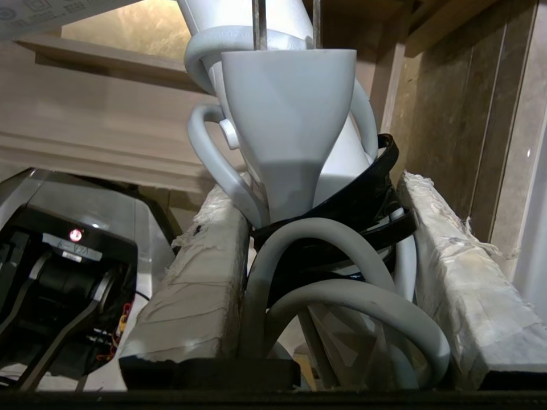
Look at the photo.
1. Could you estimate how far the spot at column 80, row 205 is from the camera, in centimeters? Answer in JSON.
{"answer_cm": 77}
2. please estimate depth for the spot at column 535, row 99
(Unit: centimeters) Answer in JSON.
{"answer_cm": 46}
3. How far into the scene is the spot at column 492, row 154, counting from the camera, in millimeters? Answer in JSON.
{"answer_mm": 495}
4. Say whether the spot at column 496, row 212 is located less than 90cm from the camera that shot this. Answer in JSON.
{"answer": true}
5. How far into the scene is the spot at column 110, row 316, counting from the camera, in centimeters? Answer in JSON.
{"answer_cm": 88}
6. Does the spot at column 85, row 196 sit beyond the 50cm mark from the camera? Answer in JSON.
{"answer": true}
